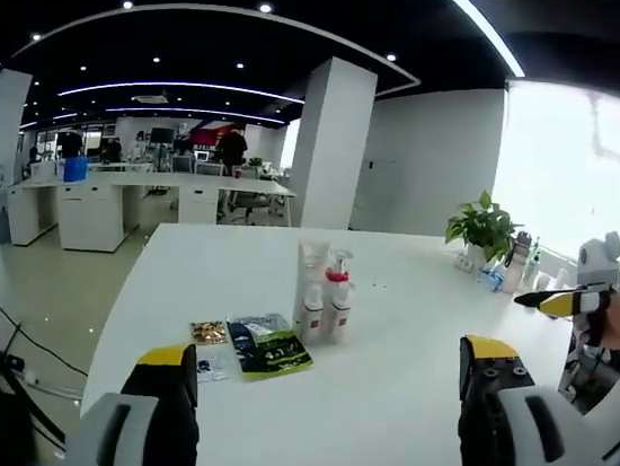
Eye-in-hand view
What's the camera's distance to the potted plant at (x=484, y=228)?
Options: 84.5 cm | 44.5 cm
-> 84.5 cm
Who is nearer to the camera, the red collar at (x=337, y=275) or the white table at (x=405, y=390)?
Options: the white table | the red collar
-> the white table
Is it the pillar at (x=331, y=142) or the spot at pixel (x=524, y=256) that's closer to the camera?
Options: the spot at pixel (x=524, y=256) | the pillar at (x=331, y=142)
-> the spot at pixel (x=524, y=256)
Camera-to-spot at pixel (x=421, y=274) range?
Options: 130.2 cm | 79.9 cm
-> 79.9 cm
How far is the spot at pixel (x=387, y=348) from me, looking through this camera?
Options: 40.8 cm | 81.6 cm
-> 40.8 cm
